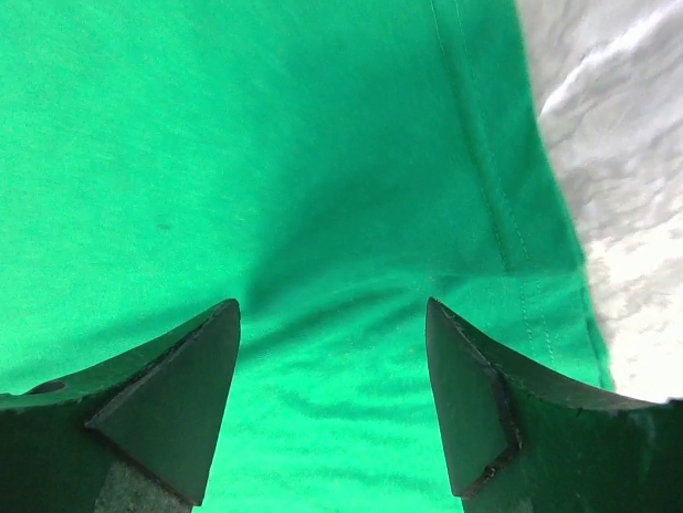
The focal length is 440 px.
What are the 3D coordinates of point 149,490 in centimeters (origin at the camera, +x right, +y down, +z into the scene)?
(-3.7, 4.5, 8.4)

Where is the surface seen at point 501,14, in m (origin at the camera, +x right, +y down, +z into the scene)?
(0.043, -0.064, 0.114)

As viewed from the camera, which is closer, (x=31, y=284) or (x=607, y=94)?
(x=607, y=94)

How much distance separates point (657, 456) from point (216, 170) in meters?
0.135

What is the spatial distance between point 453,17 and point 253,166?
7.4 centimetres

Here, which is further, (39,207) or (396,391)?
(396,391)

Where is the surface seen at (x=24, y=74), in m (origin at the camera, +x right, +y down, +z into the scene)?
(-0.097, -0.055, 0.132)

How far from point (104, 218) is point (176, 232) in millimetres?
26

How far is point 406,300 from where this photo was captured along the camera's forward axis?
16.8 cm

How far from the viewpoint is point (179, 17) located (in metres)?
0.120

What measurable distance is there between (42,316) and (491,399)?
19.0 cm

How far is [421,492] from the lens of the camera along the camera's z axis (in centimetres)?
23.9

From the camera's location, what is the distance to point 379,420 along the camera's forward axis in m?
0.208

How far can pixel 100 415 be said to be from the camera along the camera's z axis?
6.7 cm

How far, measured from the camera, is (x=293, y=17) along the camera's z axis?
118 millimetres

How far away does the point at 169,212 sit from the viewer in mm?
155

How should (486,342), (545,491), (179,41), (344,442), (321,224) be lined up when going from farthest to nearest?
1. (344,442)
2. (321,224)
3. (179,41)
4. (486,342)
5. (545,491)

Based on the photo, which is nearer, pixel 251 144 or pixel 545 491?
pixel 545 491

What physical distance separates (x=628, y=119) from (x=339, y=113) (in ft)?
0.280

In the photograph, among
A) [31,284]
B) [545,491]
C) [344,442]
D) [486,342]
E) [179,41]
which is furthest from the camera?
[344,442]

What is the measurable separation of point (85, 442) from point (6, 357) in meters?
0.185

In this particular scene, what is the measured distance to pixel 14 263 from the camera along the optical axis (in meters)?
0.172

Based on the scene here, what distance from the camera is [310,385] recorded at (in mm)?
198
